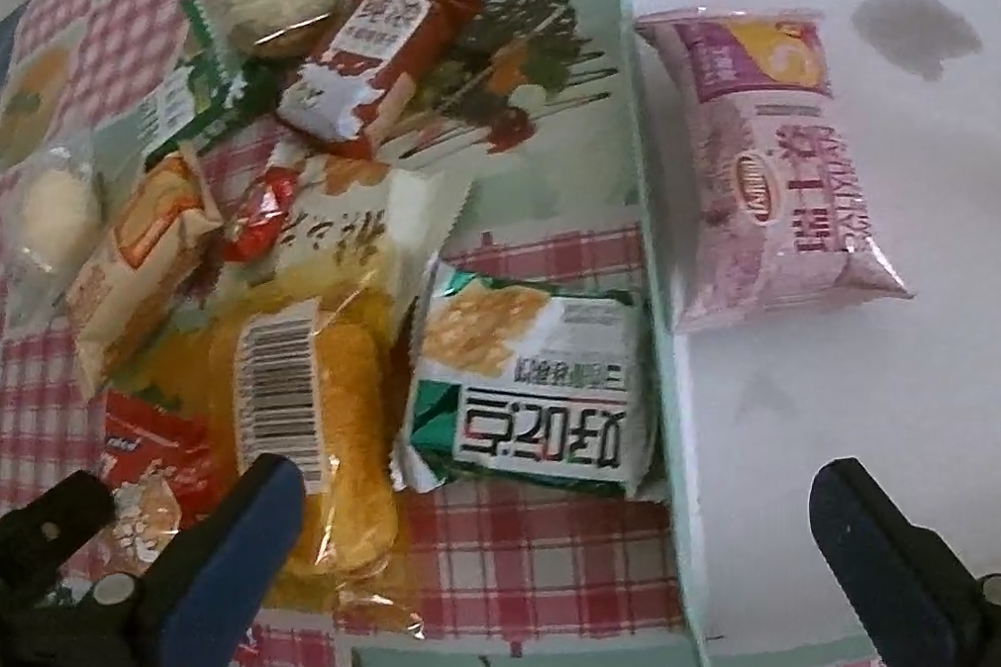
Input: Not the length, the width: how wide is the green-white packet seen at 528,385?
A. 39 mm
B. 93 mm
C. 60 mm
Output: C
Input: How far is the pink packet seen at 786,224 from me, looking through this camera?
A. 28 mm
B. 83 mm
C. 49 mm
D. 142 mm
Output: D
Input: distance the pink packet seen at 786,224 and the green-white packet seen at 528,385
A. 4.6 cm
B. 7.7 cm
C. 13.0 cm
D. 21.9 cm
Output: B
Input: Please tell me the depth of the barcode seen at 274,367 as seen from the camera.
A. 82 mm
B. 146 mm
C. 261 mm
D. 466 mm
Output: B
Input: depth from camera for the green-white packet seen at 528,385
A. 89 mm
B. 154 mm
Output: B
